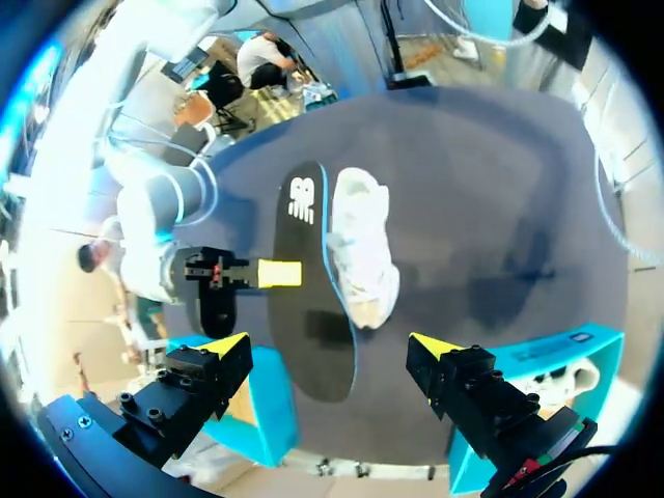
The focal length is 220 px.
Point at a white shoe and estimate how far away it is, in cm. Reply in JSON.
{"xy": [358, 246], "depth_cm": 30.0}
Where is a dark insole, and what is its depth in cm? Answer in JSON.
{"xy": [312, 331], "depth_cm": 20.0}
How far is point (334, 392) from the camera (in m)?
0.188
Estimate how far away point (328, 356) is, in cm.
19.3
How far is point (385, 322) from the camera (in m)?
0.408
